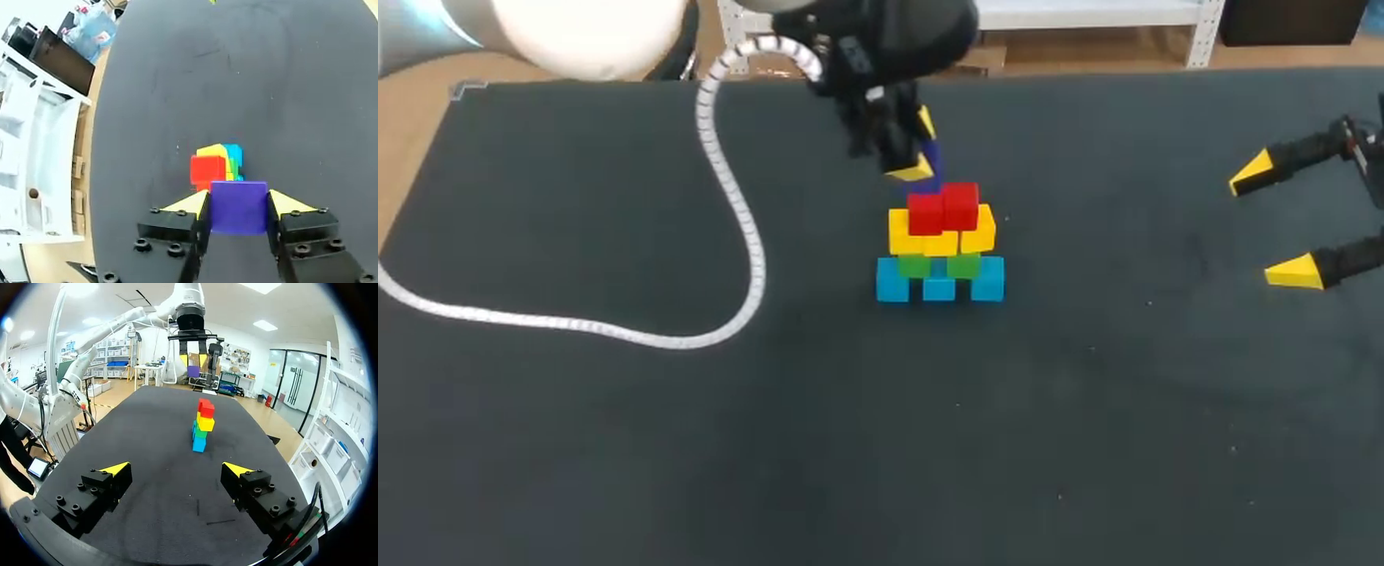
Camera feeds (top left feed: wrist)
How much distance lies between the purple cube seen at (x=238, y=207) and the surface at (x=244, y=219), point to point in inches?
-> 0.3 inches
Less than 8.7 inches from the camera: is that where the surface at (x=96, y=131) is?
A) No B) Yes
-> A) No
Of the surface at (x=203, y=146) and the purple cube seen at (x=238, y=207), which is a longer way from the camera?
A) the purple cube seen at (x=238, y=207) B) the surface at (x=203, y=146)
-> B) the surface at (x=203, y=146)
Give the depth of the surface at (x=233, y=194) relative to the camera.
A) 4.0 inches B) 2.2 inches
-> A) 4.0 inches
